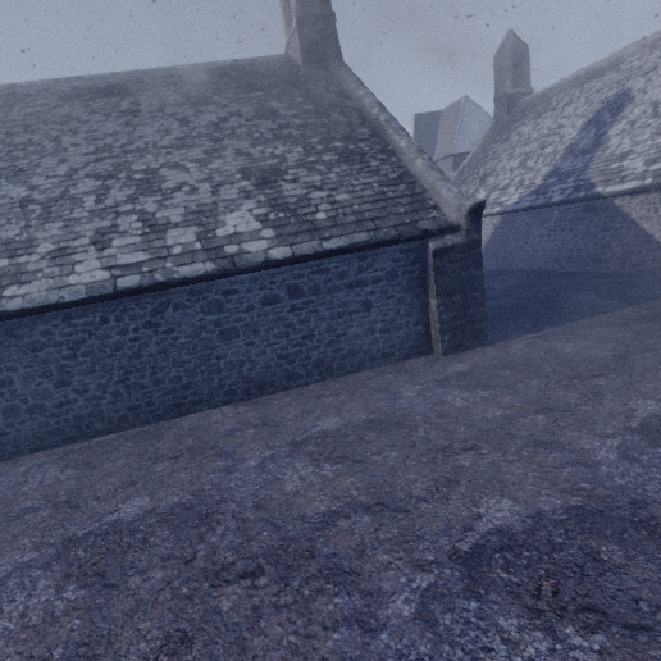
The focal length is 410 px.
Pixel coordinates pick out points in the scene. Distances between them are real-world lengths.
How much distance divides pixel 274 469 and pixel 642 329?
28.2 ft

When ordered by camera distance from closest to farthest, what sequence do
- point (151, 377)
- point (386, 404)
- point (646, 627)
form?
point (646, 627) < point (386, 404) < point (151, 377)

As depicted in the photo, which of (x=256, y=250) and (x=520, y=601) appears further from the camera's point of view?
(x=256, y=250)

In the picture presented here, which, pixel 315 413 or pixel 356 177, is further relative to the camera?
pixel 356 177

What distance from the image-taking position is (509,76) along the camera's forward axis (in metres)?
26.9

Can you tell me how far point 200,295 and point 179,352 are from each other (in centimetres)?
128

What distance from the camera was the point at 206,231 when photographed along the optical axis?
29.0 ft

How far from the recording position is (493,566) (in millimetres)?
3702

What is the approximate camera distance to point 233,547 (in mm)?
4379

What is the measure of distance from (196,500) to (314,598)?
8.11 ft

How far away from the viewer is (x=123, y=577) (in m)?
4.15

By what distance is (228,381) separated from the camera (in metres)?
8.75

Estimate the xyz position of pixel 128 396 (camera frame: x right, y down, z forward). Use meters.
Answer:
(-4.21, 1.39, 8.20)

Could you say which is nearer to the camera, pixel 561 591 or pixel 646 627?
pixel 646 627

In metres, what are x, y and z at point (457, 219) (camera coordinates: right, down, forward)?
(2.78, -2.41, 9.43)

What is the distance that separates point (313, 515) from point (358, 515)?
21.1 inches

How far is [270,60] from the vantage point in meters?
13.7

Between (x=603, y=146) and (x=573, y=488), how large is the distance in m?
17.7

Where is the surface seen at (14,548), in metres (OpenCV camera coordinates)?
(-4.08, 2.83, 4.88)

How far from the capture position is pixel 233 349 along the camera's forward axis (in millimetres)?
8673

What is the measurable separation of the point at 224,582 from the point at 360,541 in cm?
144

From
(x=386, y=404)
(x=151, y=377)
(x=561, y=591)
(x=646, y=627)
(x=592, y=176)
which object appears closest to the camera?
(x=646, y=627)

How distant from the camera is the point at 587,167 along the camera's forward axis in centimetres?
1759
